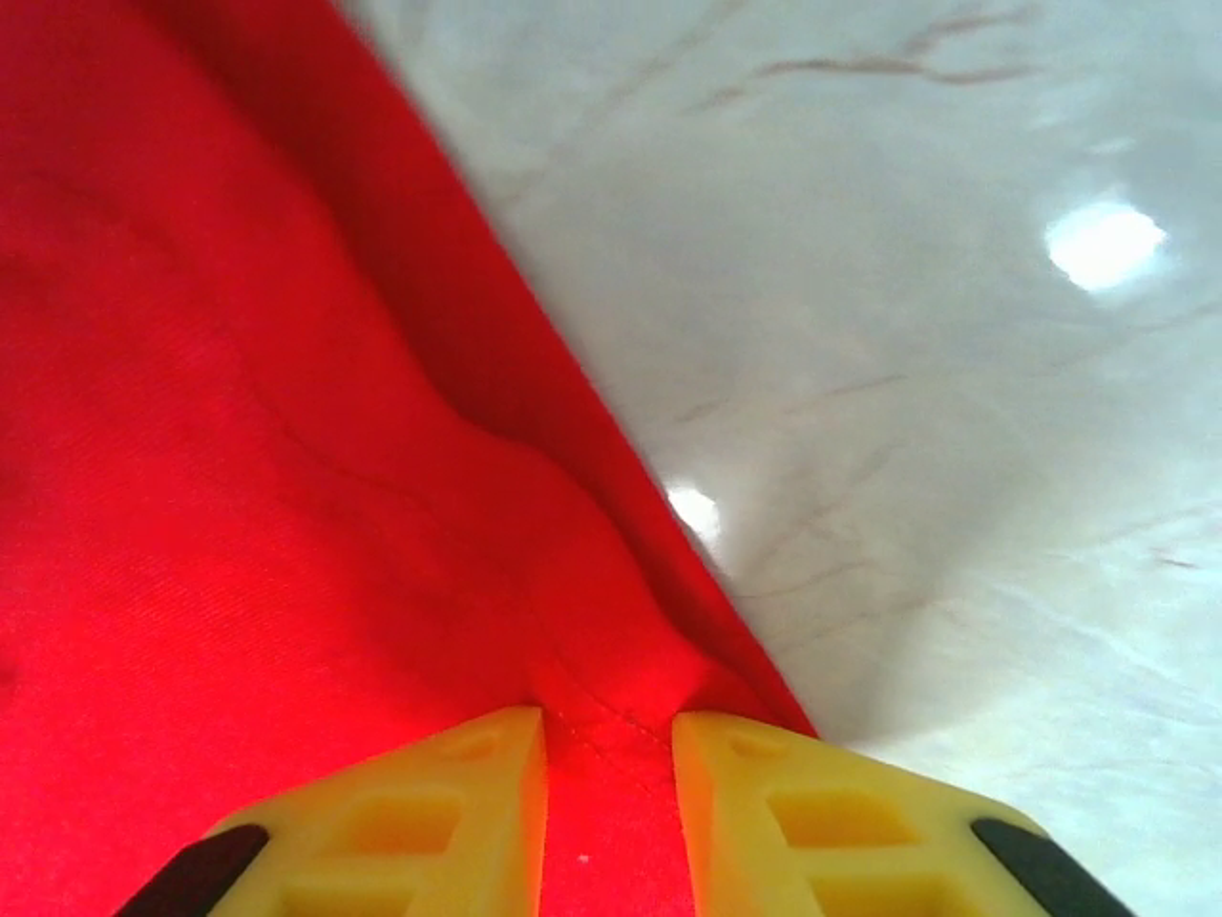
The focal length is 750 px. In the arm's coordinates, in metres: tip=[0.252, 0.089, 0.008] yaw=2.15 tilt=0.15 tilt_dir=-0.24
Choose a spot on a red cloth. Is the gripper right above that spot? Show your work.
Red cloth: pixel (289, 480)
Where the gripper would land: (614, 744)
Gap right in the image: about -0.033 m
Gap up in the image: about 0.038 m
Image right, in the arm's axes = (cos(yaw), sin(yaw)) = (cos(2.15), sin(2.15)) = (-0.547, 0.837)
Image up, in the arm's axes = (-sin(yaw), cos(yaw)) = (-0.837, -0.547)
Move = gap right * image right + gap up * image up = -0.033 * (-0.547, 0.837) + 0.038 * (-0.837, -0.547) = (-0.014, -0.048) m
Target = tip + move = (0.252, 0.089) + (-0.014, -0.048) = (0.238, 0.041) m
Length of the move = sqrt((-0.014)^2 + (-0.048)^2) = 0.050 m
Lined up (within 0.02 m)? 0.050 >= 0.02, so no
